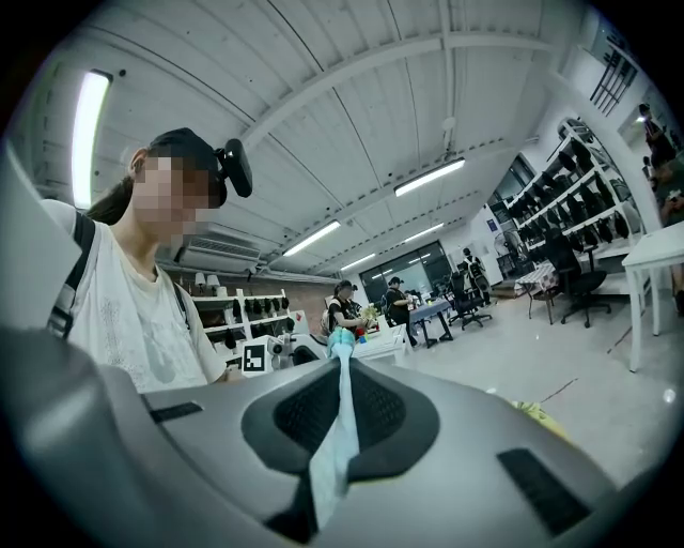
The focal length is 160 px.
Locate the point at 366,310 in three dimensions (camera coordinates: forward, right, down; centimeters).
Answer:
(136.6, 17.9, 28.1)

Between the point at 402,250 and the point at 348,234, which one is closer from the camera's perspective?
the point at 348,234

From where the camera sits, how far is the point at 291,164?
1642mm

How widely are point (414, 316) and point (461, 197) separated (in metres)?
3.533

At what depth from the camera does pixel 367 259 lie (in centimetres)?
520.5

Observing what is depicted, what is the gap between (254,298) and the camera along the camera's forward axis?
258.1 centimetres

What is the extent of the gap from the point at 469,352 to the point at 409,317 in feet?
3.917

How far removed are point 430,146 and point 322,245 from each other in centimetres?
311.8

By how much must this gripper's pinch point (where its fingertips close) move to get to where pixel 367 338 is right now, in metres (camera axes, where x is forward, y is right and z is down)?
(1.600, 0.248, 0.613)

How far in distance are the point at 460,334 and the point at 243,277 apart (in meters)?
4.698

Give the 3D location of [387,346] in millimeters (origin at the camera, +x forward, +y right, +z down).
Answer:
(1250, 348, 560)

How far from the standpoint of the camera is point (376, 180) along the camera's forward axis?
236.6cm

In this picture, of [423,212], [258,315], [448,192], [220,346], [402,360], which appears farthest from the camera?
[423,212]

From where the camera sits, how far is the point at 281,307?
307.5 cm

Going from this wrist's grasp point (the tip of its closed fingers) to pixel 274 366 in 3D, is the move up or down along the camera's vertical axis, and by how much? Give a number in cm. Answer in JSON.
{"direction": "down", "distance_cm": 11.7}

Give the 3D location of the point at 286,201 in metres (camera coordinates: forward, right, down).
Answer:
(2.224, -0.882, -1.159)

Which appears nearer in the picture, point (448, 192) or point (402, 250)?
point (448, 192)

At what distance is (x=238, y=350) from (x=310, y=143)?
9.209 feet

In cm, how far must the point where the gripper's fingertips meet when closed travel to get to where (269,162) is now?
214.5

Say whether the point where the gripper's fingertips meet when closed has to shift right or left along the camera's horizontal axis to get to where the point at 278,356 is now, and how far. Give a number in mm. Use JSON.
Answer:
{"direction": "left", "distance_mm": 122}

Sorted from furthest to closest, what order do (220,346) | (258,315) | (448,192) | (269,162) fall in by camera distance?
(448,192) → (258,315) → (220,346) → (269,162)

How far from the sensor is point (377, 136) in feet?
5.153

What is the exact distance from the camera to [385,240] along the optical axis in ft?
15.039

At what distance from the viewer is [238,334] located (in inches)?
87.22

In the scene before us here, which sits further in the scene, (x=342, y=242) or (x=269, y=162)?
(x=342, y=242)

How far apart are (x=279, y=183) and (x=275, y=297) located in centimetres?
204.6

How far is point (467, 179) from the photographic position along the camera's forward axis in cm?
275.8
